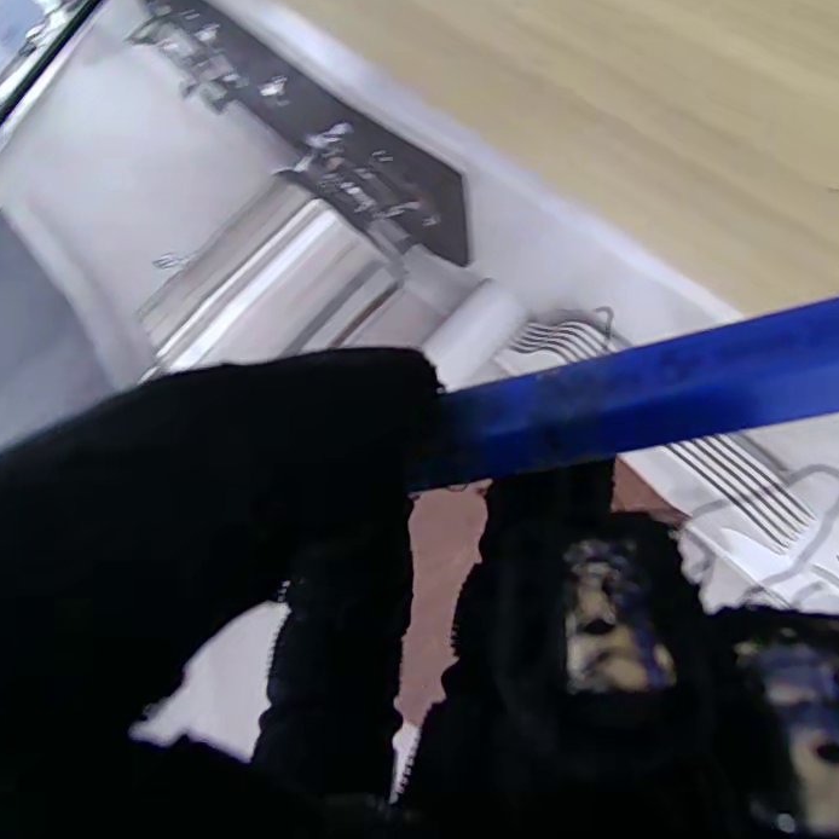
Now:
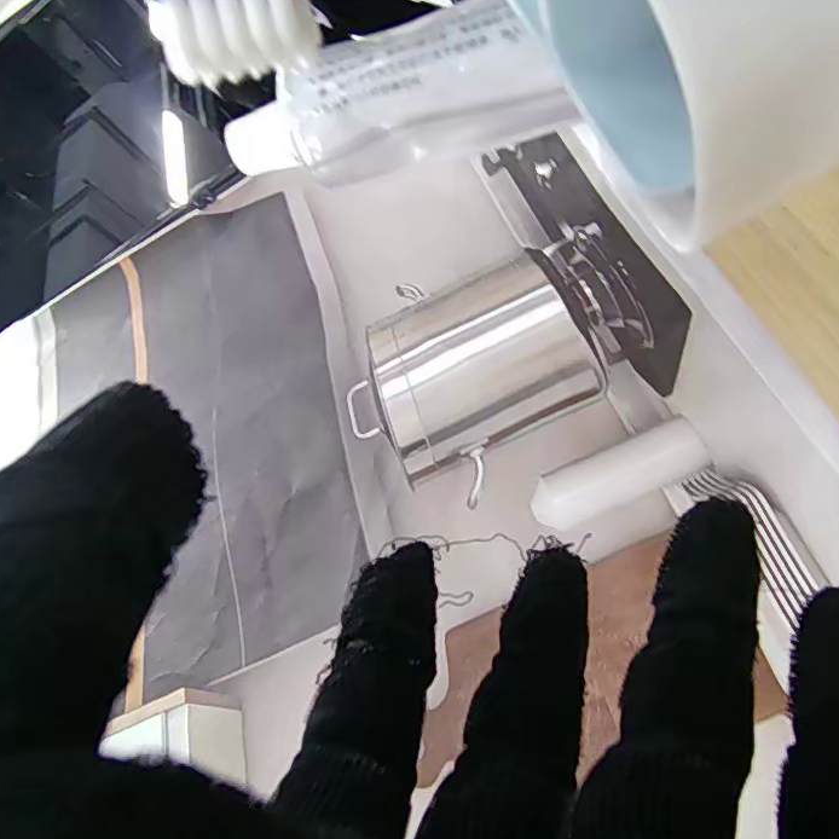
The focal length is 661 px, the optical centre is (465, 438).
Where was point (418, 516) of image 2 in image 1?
hidden
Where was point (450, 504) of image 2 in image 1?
hidden
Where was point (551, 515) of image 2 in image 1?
hidden
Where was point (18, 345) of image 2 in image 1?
out of view
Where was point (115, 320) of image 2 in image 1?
out of view
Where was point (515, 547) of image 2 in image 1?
hidden
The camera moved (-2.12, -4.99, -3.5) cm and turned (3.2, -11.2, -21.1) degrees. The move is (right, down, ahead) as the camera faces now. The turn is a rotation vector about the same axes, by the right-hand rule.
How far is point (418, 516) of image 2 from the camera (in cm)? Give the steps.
Match in image 1: hidden, so can't triangulate
Depth by eye ≈ 72.6 cm
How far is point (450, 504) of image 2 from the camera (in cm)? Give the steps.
Match in image 1: hidden, so can't triangulate
Depth by eye ≈ 71.8 cm
